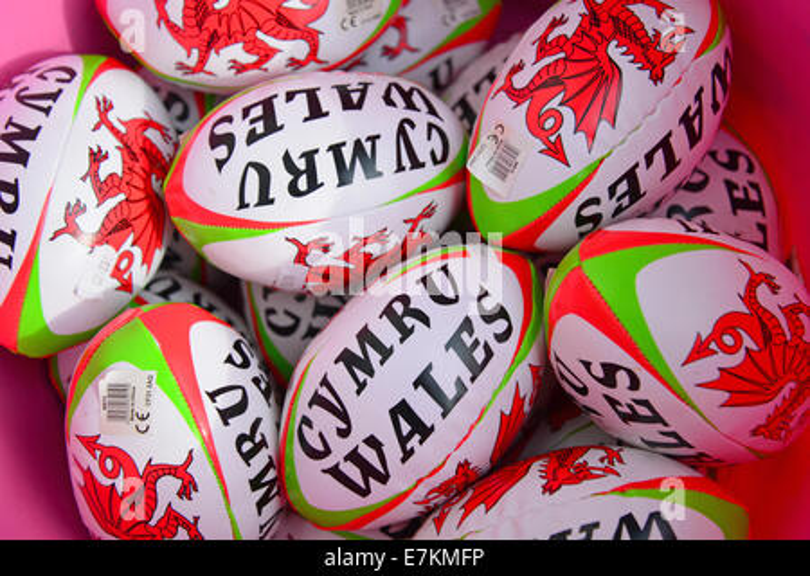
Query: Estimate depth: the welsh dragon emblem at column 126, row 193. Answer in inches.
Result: 21.4
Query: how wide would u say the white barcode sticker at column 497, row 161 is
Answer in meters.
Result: 0.026
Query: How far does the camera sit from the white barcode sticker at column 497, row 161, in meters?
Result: 0.524
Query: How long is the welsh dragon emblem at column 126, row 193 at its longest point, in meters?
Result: 0.088
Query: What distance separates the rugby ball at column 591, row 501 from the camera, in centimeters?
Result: 49.1
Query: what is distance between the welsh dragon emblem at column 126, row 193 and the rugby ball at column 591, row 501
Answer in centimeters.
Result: 27.5
